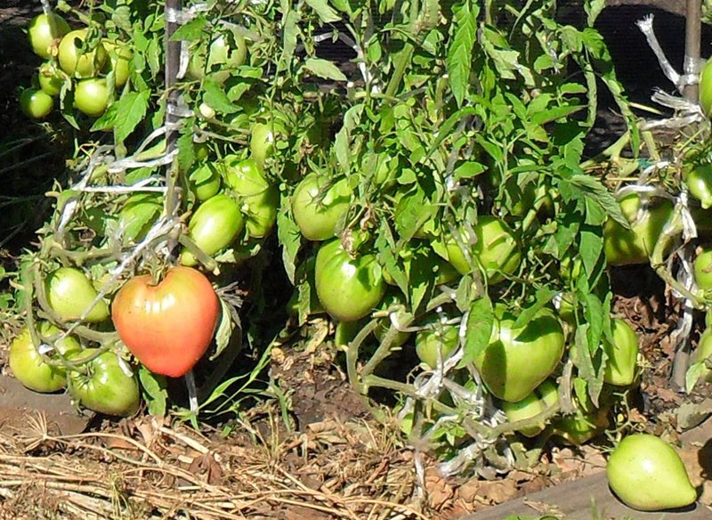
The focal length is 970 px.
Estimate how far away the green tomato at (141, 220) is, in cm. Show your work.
Endpoints: (160, 195), (125, 241)
Real size ~ 13.1 cm
Size in pixels = sqrt((160 - 125)**2 + (241 - 195)**2) = 58 px
Depth = focal length * real size / size in pixels = 970 * 13.1 / 58 = 219.1 cm
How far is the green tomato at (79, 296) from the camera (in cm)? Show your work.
Endpoints: (48, 301), (107, 301)
Real size ~ 13.5 cm
Size in pixels = 107 - 48 = 59 px
Depth = focal length * real size / size in pixels = 970 * 13.5 / 59 = 221.9 cm
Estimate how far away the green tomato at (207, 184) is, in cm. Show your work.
Endpoints: (190, 190), (220, 173)
Real size ~ 7.6 cm
Size in pixels = sqrt((220 - 190)**2 + (190 - 173)**2) = 34 px
Depth = focal length * real size / size in pixels = 970 * 7.6 / 34 = 216.8 cm
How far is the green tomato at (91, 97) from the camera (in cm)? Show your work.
Endpoints: (93, 78), (93, 116)
Real size ~ 10.0 cm
Size in pixels = 116 - 78 = 38 px
Depth = focal length * real size / size in pixels = 970 * 10.0 / 38 = 255.3 cm
